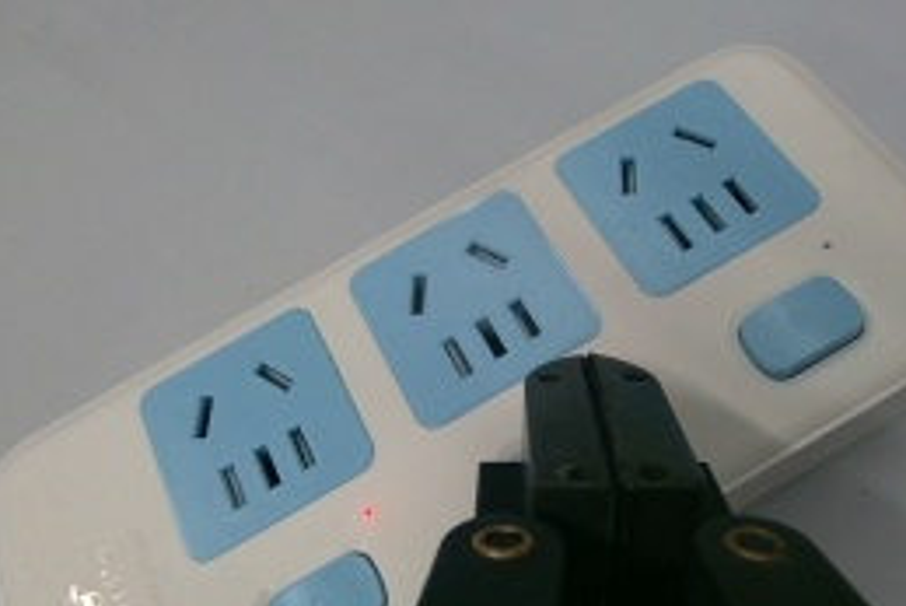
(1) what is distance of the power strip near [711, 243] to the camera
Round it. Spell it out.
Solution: twelve centimetres
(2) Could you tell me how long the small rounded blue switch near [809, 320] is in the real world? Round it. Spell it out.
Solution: two centimetres
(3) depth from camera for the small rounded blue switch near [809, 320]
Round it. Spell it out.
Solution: twelve centimetres
